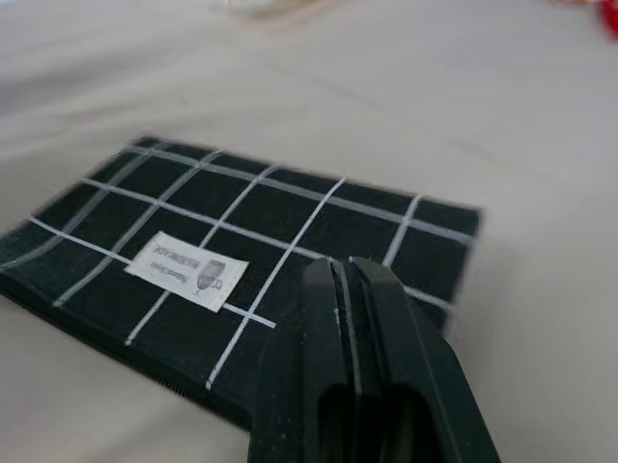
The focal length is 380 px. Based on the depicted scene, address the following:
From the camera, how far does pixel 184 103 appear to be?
319 millimetres

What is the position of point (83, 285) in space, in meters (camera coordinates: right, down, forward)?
(-0.097, 0.023, 0.167)

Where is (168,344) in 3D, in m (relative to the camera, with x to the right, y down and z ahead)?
(-0.051, 0.042, 0.144)

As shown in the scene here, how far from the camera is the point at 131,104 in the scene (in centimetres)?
32.6

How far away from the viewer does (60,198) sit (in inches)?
8.41

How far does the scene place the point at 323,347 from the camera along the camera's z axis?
6.1cm

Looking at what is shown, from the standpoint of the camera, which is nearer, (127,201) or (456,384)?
(456,384)

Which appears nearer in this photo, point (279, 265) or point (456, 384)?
point (456, 384)

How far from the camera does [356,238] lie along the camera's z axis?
16.8cm

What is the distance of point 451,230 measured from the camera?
16.7cm

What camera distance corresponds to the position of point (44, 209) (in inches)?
8.20

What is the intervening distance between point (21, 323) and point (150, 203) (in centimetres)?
8.1

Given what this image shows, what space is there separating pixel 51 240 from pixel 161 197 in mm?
57

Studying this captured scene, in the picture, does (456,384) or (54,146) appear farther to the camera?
(54,146)

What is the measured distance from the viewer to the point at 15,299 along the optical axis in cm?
17.3

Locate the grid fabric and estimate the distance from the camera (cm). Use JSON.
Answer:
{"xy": [242, 217], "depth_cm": 18.6}

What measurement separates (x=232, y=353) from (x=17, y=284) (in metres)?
0.111

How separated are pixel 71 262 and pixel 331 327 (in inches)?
6.29
